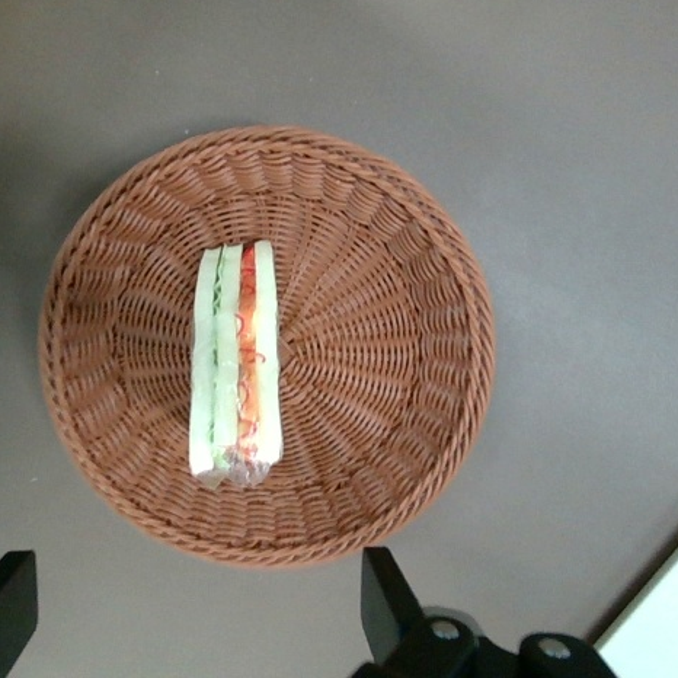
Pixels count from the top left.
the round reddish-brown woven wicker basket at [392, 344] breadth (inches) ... 11.4
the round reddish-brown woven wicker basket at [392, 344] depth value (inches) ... 15.7
